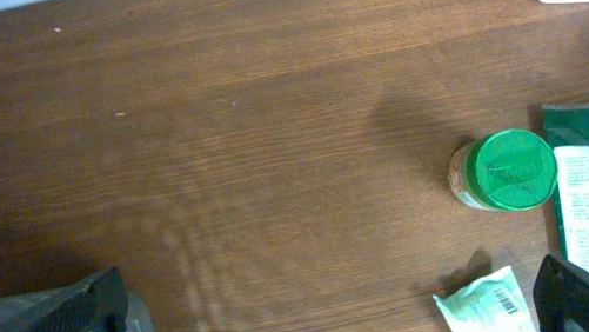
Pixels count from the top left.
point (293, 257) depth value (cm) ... 39.3
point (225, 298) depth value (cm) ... 39.7
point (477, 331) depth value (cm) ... 33.7
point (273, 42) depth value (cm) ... 41.8
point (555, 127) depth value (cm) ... 36.2
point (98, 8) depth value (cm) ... 44.8
